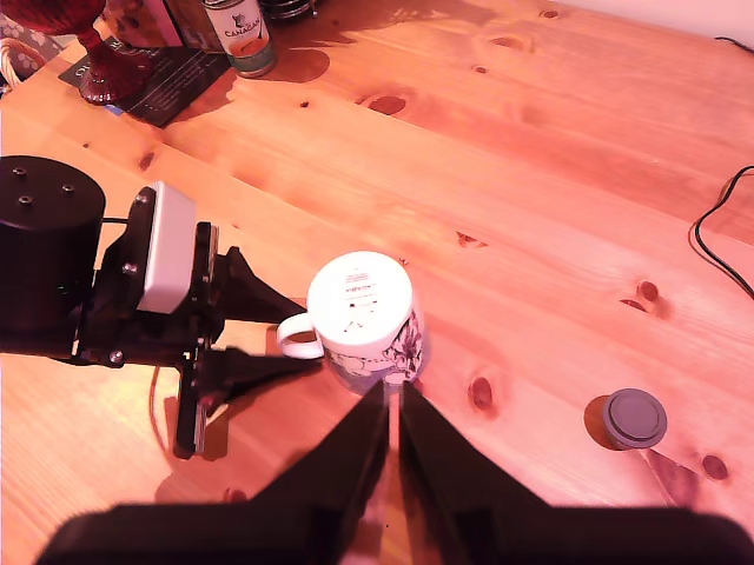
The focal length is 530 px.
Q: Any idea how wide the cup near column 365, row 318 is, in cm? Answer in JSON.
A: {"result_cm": 10}
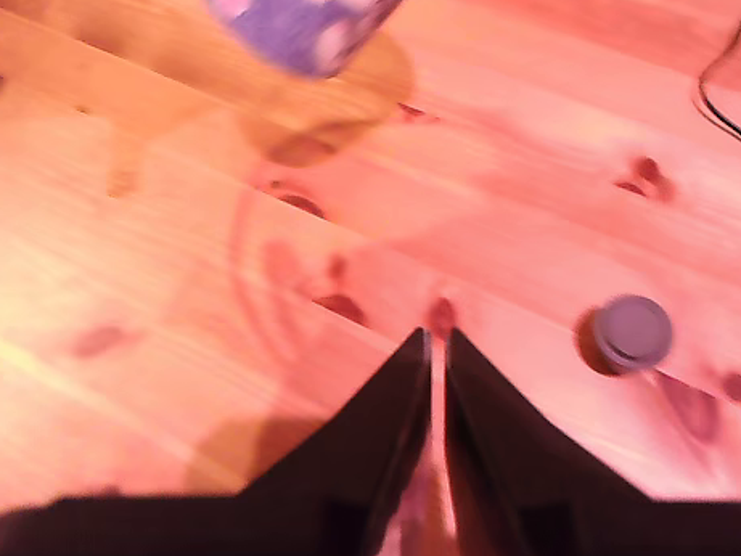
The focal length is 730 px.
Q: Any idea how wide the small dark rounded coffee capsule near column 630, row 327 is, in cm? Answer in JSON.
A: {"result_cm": 3}
